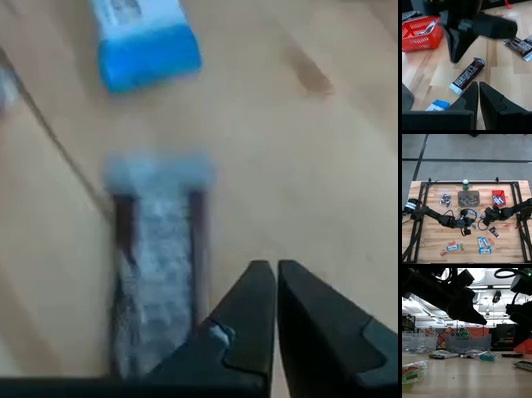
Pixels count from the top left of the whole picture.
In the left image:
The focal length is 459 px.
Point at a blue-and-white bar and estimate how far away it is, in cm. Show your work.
Pixel: (135, 14)
Endpoints: (96, 26), (182, 12)
Size in the image = √((182 - 96)² + (26 - 12)²) = 87 px
Real size ≈ 2.8 cm
Distance from the camera = focal length × real size / size in the image = 459 × 2.8 / 87 = 14.8 cm
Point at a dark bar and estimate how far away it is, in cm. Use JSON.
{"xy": [156, 261], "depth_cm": 13.5}
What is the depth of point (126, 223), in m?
0.14
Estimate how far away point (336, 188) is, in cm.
14.7
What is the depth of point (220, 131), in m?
0.15
